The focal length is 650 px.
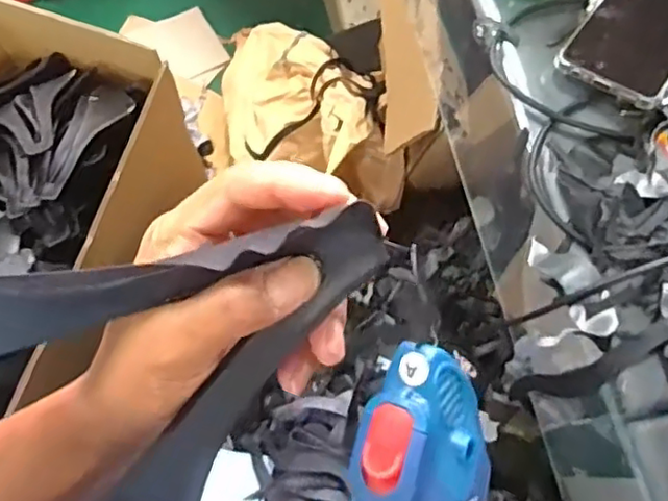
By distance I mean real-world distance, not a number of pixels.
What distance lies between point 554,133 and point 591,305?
0.127 meters

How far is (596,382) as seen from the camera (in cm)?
46.0

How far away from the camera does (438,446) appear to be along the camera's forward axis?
0.215 metres

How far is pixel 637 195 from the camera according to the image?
1.534 feet

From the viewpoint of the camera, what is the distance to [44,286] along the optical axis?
21.9 cm

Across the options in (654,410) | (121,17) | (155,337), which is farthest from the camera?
(121,17)

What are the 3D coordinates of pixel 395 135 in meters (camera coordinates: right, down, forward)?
(0.089, -0.176, 0.963)

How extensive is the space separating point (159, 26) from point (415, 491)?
4.932 ft

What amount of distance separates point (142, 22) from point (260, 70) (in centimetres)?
52.4

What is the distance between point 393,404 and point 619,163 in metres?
0.349

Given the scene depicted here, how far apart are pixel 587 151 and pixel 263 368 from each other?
0.346 m

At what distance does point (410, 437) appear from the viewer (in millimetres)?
210

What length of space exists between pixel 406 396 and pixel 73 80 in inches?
29.34

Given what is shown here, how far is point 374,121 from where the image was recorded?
3.428 ft

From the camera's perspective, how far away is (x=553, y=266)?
470 mm

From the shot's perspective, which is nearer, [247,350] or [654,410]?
[247,350]

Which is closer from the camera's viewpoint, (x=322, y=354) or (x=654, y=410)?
(x=322, y=354)

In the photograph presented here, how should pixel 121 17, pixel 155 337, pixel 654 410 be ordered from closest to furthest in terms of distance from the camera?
pixel 155 337
pixel 654 410
pixel 121 17

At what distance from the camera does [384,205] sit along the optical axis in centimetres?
110.7

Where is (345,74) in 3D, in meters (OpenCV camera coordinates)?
(0.017, -0.304, 1.079)

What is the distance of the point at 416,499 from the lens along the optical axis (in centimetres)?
20.8

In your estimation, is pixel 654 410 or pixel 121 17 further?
pixel 121 17

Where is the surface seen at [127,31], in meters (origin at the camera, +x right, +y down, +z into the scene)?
(-0.506, -0.536, 1.492)
